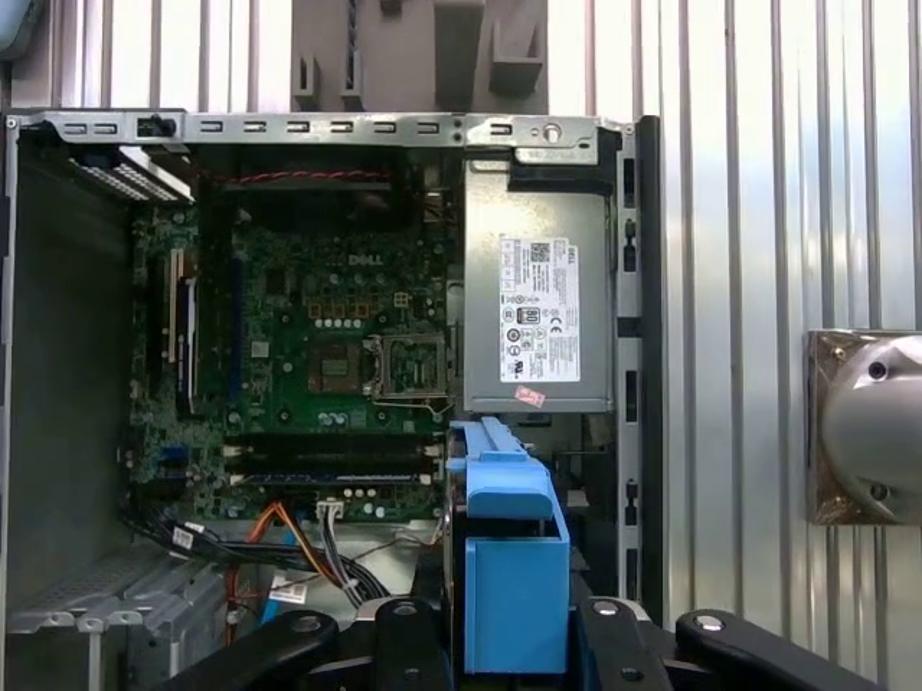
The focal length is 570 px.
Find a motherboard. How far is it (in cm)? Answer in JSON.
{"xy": [293, 356], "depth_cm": 44.1}
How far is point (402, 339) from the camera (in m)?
0.433
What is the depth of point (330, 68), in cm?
45.9
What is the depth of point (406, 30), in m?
0.462
